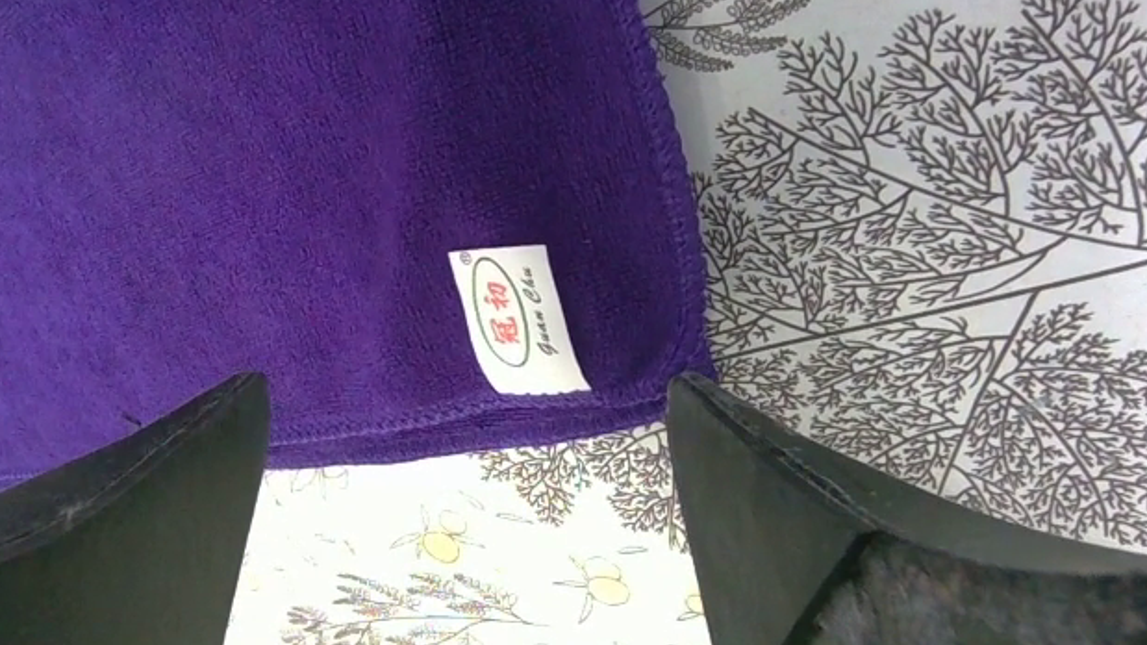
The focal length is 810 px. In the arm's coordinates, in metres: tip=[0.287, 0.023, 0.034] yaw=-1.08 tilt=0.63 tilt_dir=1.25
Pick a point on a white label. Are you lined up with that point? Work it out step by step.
White label: pixel (519, 338)
Where the gripper would land, going straight down: (517, 331)
Gap right in the picture ≈ 0.000 m
Gap up in the picture ≈ -0.001 m
Picture right, in the arm's axes = (cos(yaw), sin(yaw)) = (cos(-1.08), sin(-1.08)) = (0.471, -0.882)
Picture up, in the arm's axes = (-sin(yaw), cos(yaw)) = (0.882, 0.471)
Move = gap right × picture right + gap up × picture up = 0.000 × (0.471, -0.882) + (-0.001) × (0.882, 0.471) = (-0.001, 0.000) m
Goal = tip + move = (0.287, 0.023) + (-0.001, 0.000) = (0.286, 0.023) m
Length of the move = √((-0.001)² + 0.000²) = 0.001 m
Lined up (within 0.02 m)? 0.001 < 0.02, so yes
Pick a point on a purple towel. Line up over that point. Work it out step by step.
Purple towel: pixel (291, 82)
Where the gripper would land, going straight down: (517, 331)
Gap right in the picture ≈ -0.055 m
Gap up in the picture ≈ 0.046 m
Picture right, in the arm's axes = (cos(yaw), sin(yaw)) = (cos(-1.08), sin(-1.08)) = (0.471, -0.882)
Picture up, in the arm's axes = (-sin(yaw), cos(yaw)) = (0.882, 0.471)
Move = gap right × picture right + gap up × picture up = -0.055 × (0.471, -0.882) + 0.046 × (0.882, 0.471) = (0.015, 0.070) m
Goal = tip + move = (0.287, 0.023) + (0.015, 0.070) = (0.302, 0.093) m
Length of the move = √(0.015² + 0.070²) = 0.072 m
Already lined up (within 0.02 m)? 0.072 ≥ 0.02, so no
